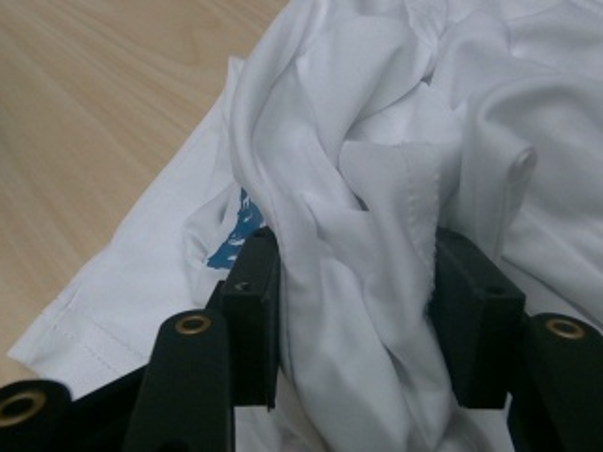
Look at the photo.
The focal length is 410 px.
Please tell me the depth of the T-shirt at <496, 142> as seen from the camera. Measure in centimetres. ~8.6 centimetres
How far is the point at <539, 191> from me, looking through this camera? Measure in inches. ~3.5 inches
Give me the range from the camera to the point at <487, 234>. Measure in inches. ~3.5 inches
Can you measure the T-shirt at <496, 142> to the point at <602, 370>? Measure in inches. ~1.9 inches
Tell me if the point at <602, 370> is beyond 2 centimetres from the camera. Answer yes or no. yes
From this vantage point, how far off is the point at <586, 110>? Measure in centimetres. ~8.9 centimetres
